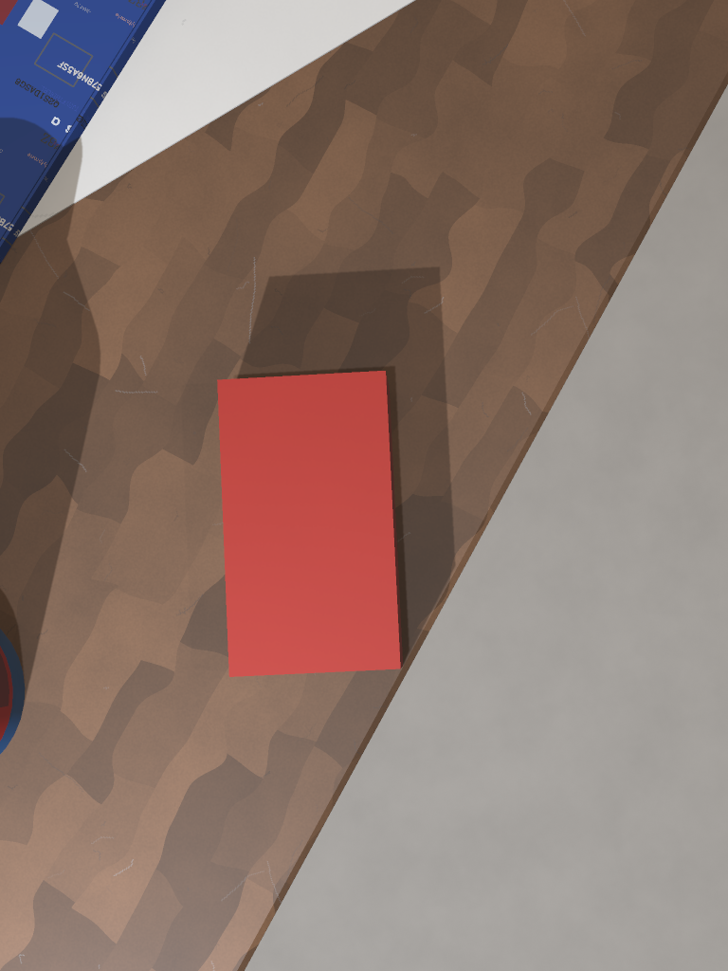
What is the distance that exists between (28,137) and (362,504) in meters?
0.169

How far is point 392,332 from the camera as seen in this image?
52.2 cm

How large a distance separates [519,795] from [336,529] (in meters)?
0.979

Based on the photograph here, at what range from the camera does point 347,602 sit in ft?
1.579

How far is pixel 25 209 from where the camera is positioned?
52.3cm

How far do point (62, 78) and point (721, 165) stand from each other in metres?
1.038

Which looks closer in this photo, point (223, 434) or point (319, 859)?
point (223, 434)

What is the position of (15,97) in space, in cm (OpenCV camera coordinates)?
(-11.6, -12.9, 52.4)

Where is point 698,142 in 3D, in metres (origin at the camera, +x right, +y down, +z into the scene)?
(0.309, -0.317, 1.457)

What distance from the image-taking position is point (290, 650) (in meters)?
0.481

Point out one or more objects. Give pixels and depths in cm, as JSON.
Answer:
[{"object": "block", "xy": [309, 524], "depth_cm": 48.4}]

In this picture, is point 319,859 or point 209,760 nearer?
point 209,760

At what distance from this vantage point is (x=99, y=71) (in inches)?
20.61

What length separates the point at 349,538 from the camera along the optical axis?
483mm

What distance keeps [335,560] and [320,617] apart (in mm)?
18

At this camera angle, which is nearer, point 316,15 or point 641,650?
point 316,15

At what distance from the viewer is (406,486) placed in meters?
0.517

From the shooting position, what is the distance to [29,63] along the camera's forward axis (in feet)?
1.722
